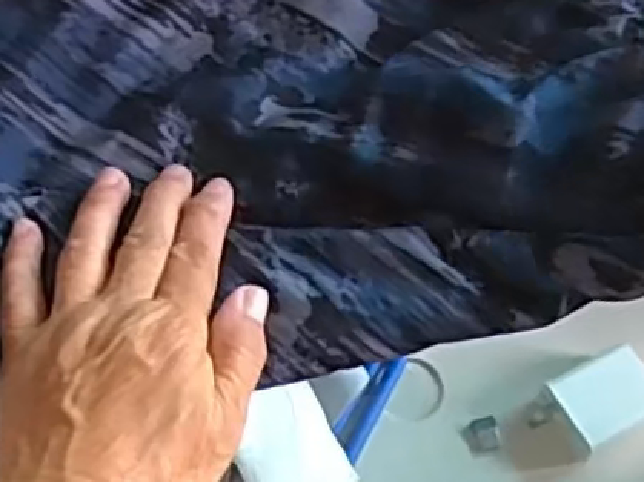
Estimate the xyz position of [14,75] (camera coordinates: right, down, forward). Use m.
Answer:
(-0.141, -0.076, 0.449)

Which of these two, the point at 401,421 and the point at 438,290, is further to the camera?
the point at 401,421

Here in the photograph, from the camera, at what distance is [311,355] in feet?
1.272

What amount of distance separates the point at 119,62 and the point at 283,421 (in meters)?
0.206

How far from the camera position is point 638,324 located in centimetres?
58.8

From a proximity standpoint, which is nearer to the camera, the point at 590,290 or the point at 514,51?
the point at 590,290

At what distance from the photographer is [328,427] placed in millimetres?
544

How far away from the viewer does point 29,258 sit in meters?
0.399

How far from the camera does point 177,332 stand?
364 millimetres

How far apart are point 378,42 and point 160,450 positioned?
0.226 meters

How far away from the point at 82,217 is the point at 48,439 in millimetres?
103

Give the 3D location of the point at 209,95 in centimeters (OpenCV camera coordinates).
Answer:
(-5.0, -6.5, 43.9)

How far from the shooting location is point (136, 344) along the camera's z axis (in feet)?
1.174

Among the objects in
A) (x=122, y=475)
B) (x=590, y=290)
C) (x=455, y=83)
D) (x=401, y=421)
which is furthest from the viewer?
(x=401, y=421)

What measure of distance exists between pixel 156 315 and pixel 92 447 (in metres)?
0.056

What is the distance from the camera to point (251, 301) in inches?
15.35

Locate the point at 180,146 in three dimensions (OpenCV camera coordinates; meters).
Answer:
(-0.064, -0.043, 0.444)

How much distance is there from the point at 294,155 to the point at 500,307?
10.8 cm

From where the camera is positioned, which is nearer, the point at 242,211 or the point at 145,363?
the point at 145,363

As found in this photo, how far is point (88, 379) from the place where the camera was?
13.85 inches

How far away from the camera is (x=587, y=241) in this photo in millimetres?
370

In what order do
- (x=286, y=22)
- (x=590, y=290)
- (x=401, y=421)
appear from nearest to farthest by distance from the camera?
(x=590, y=290)
(x=286, y=22)
(x=401, y=421)

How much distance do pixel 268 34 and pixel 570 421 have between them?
10.61 inches
